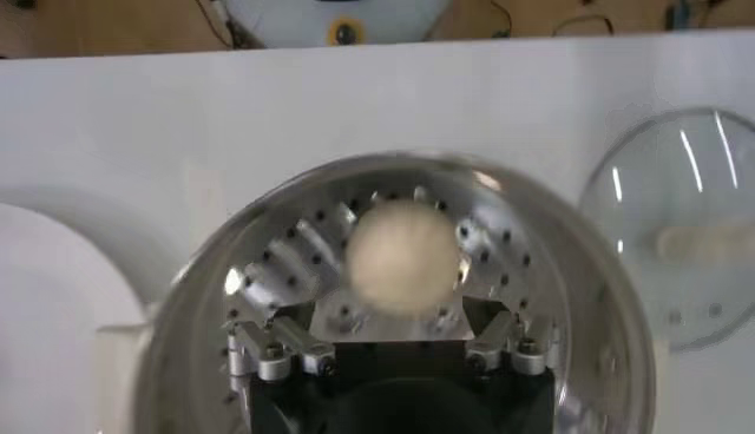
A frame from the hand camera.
I'm curious how wide the bun at (402, 258) is. In inches, please.
Approx. 3.1 in.
The bun at (402, 258) is how far from the camera (inches)?
Approx. 9.3 in.
